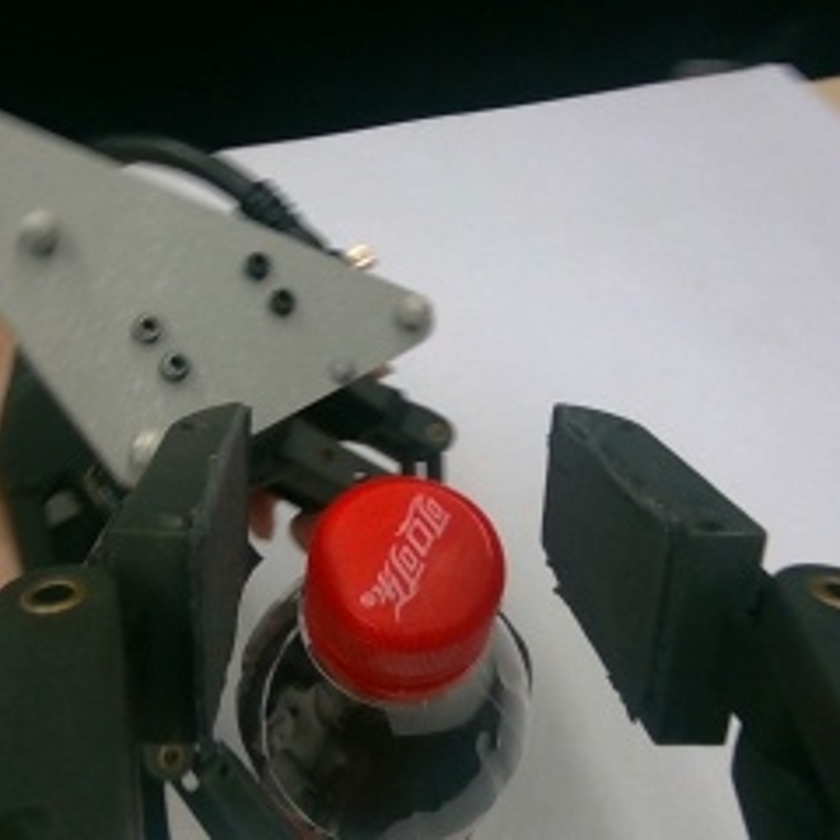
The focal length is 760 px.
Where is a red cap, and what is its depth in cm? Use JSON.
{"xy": [404, 586], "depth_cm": 9.4}
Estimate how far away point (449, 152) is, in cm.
49.8
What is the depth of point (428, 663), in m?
0.092
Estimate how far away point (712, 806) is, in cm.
26.1
